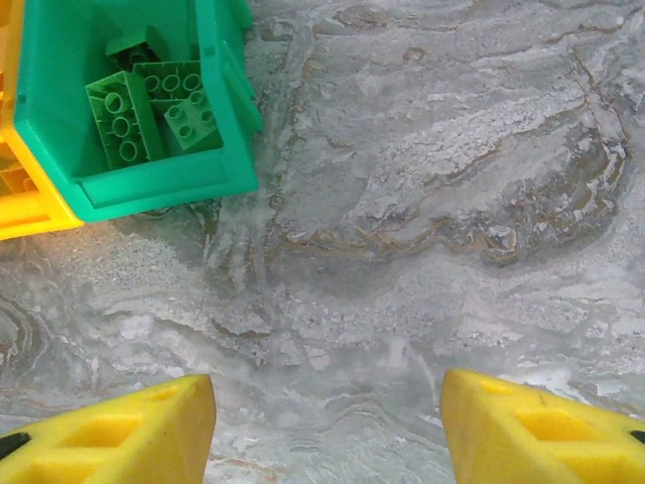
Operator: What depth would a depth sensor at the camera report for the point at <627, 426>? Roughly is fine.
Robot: approximately 64 millimetres
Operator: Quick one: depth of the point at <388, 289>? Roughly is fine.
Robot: approximately 232 millimetres
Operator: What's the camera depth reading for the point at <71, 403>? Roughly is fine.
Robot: approximately 257 millimetres
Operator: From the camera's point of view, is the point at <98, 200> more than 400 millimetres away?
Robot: no
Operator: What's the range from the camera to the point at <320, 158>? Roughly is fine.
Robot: approximately 261 millimetres
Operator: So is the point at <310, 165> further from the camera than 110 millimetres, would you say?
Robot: yes
